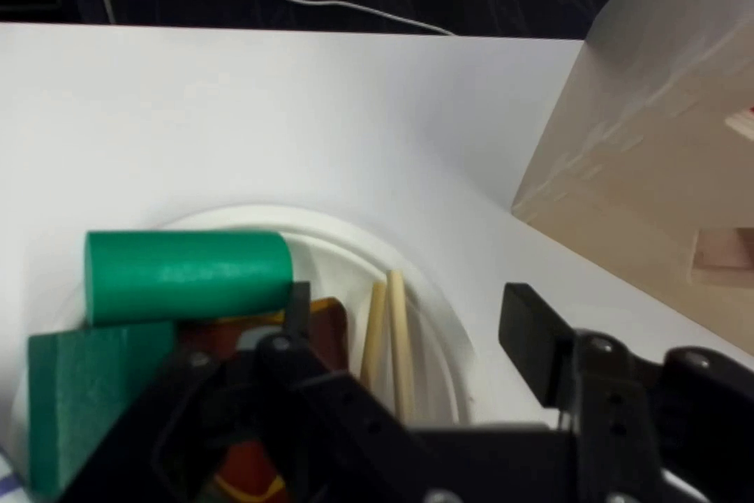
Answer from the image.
Trimming the image from the top edge downward, which of the green cylinder at 163,274 or the green block at 95,364 stays visible longer?
the green block

Tapping the green block at 95,364 on its left edge sends it which way, away from the centre or toward the centre of the image?
toward the centre

